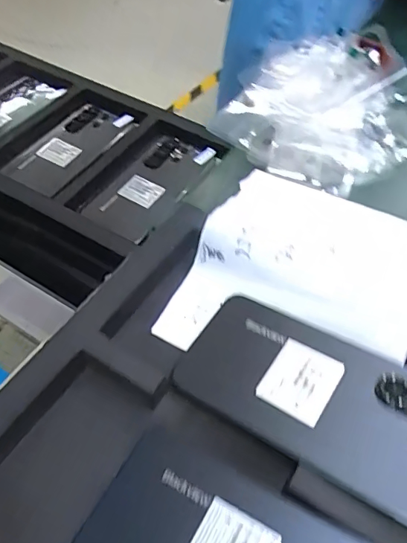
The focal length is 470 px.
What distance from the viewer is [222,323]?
0.987 ft

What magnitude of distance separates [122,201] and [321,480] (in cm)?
36.2

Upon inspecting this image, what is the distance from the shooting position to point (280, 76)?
482 millimetres

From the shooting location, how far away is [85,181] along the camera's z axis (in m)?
0.53

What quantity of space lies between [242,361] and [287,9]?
2.378 feet

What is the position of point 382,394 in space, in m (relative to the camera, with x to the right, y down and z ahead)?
(0.096, 0.066, 0.257)

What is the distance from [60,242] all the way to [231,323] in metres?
0.26

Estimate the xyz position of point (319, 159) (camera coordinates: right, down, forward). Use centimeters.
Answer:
(10.4, -10.1, 42.4)

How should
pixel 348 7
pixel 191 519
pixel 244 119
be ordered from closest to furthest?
pixel 191 519 < pixel 244 119 < pixel 348 7

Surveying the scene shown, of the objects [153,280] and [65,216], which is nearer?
[153,280]

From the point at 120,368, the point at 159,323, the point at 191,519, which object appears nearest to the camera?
the point at 191,519

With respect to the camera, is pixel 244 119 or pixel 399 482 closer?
pixel 399 482

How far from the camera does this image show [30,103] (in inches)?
24.44

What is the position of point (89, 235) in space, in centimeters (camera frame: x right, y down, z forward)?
(-11.3, -3.6, 46.4)

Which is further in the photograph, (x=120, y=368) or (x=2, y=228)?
(x=2, y=228)

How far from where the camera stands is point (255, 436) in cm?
25.1

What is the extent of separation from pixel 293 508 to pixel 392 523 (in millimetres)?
44

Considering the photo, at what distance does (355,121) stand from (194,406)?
1.019 ft

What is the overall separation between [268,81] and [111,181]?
0.20 m

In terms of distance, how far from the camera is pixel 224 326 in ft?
0.98

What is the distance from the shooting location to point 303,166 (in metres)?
0.42

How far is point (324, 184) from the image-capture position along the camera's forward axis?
41.0cm

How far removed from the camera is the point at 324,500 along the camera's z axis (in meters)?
0.23
